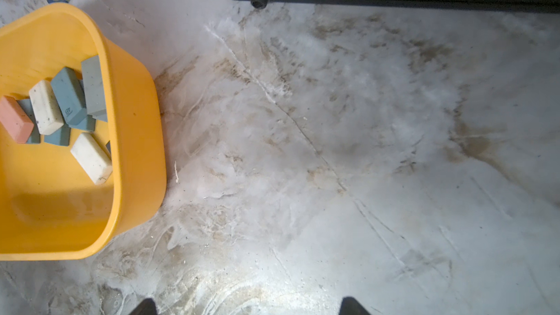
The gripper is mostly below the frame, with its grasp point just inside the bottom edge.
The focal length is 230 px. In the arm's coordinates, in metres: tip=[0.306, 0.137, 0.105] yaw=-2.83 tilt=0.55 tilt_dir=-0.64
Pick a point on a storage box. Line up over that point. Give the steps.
Storage box: pixel (135, 153)
Spot straight below the gripper: (289, 246)
Error right in the image ≈ -0.100 m
Error up in the image ≈ 0.066 m
Image right, in the arm's axes = (cos(yaw), sin(yaw)) = (cos(-2.83), sin(-2.83)) = (-0.952, -0.307)
Image up, in the arm's axes = (-sin(yaw), cos(yaw)) = (0.307, -0.952)
Move = error right · image right + error up · image up = -0.100 · (-0.952, -0.307) + 0.066 · (0.307, -0.952) = (0.115, -0.032) m
New position = tip + move = (0.306, 0.137) + (0.115, -0.032) = (0.421, 0.105) m
Distance to move = √(0.115² + (-0.032)²) = 0.119 m
Lined up to begin with (within 0.02 m)? 0.119 ≥ 0.02, so no
